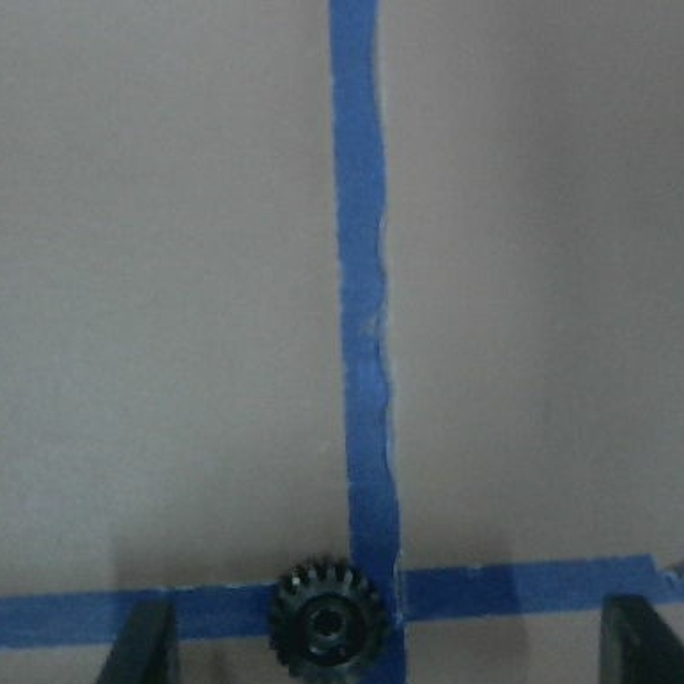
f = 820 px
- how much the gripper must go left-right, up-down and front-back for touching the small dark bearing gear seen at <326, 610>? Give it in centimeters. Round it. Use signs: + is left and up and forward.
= [+1, +1, -1]
